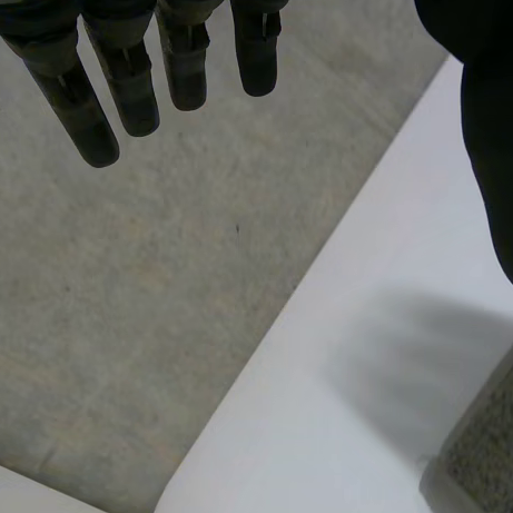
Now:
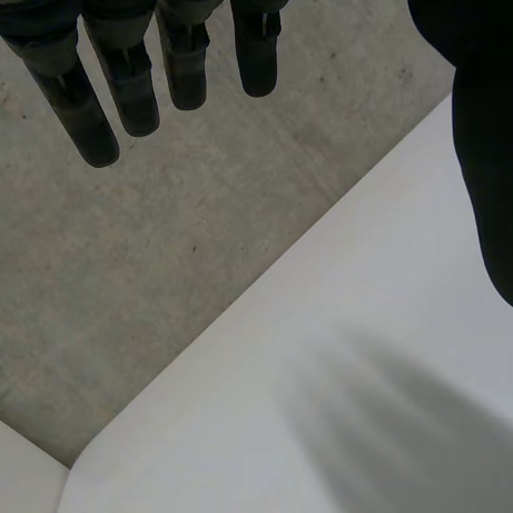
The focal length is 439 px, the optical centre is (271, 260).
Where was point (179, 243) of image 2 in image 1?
[218, 225]
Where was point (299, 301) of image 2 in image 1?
[397, 254]
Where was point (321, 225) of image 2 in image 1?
[385, 165]
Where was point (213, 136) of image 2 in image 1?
[230, 84]
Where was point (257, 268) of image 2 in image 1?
[318, 237]
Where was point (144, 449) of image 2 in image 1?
[236, 491]
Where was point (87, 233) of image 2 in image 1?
[104, 235]
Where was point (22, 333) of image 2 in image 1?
[54, 375]
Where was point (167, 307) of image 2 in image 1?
[220, 307]
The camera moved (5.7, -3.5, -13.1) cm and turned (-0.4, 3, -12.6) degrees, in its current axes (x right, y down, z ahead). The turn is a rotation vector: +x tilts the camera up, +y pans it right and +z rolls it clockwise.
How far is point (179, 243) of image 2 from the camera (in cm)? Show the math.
In image 1: (218, 225)
Lens distortion: small
Corrected for the turn = (218, 225) rotated by (0.4, -3, 12.6) degrees = (204, 208)
Disparity in y = 208 - 243 = -35 px
Pixels from centre = 208 - 260 = -52 px
Depth = (focal length * move down - pixels from centre * move ahead) / disparity = (439 * (-3.5) - (-52) * (-13.1)) / (-35) = (-1536.5 - 681.2) / (-35) = -2217.7 / (-35) = 63.4 cm
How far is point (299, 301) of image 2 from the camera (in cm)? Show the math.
In image 1: (397, 254)
Lens distortion: small
Corrected for the turn = (397, 254) rotated by (0.4, -3, 12.6) degrees = (371, 276)
Disparity in x = 371 - 299 = 72 px
Pixels from centre = 371 - 271 = 100 px
Depth = (focal length * move right - pixels from centre * move ahead) / disparity = (439 * 5.7 - 100 * (-13.1)) / 72 = (2502.3 - (-1310)) / 72 = 3812.3 / 72 = 52.9 cm
